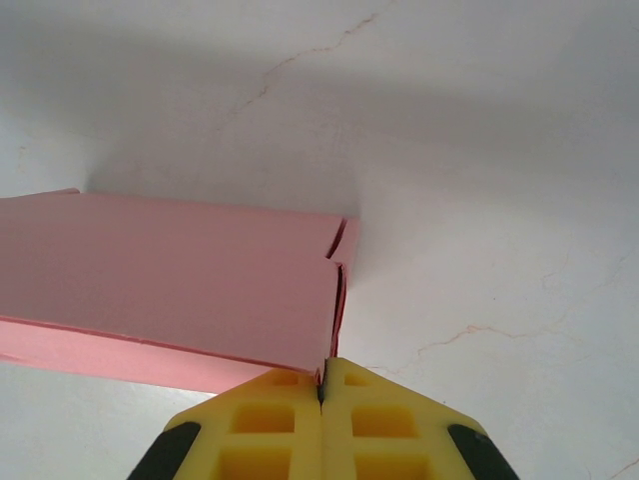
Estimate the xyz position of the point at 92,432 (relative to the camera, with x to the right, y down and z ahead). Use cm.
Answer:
(-13.3, 11.3, 22.9)

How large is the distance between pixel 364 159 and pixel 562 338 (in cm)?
13.5

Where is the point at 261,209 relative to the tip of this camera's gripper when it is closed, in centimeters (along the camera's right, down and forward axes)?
(-3.1, -5.0, 11.4)

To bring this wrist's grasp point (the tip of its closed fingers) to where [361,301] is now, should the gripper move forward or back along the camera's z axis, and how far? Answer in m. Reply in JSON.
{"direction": "forward", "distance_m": 0.112}

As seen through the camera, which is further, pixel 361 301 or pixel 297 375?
pixel 361 301

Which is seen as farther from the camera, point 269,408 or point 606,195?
point 606,195

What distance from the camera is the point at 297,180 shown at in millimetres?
206

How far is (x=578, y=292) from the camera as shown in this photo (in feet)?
0.635

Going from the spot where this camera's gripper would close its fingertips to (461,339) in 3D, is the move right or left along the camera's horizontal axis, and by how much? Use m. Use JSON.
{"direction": "right", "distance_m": 0.073}

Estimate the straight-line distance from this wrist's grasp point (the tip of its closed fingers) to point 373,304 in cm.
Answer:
11.5

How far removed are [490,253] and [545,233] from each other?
2.8 cm

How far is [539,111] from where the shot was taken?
191 mm

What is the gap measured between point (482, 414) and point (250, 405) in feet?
0.575

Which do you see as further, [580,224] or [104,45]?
[104,45]

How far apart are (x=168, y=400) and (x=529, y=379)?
0.196 metres

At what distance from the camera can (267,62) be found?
0.204 meters

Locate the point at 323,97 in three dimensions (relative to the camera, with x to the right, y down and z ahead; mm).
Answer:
(3, -73, 202)

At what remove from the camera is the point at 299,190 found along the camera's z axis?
0.676ft

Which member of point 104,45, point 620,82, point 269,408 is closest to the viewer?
point 269,408

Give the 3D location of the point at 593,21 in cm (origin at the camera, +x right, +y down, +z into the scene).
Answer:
(13.2, -10.4, 18.5)

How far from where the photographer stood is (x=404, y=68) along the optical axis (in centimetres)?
19.6

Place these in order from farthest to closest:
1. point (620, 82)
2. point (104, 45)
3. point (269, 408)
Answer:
point (104, 45), point (620, 82), point (269, 408)

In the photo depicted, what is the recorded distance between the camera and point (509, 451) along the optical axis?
0.202 metres

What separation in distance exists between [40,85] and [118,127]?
0.052 m

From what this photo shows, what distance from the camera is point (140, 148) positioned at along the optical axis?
21.4 centimetres

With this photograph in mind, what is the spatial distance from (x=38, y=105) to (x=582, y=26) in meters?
0.288

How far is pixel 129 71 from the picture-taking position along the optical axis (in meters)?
0.212
